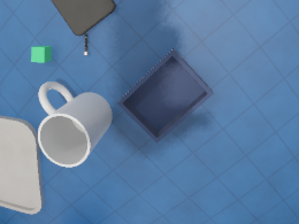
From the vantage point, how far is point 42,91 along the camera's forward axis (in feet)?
1.050

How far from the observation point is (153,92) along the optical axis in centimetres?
38.3

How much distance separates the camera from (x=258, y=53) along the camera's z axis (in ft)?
1.159

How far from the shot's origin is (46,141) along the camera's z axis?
1.074ft
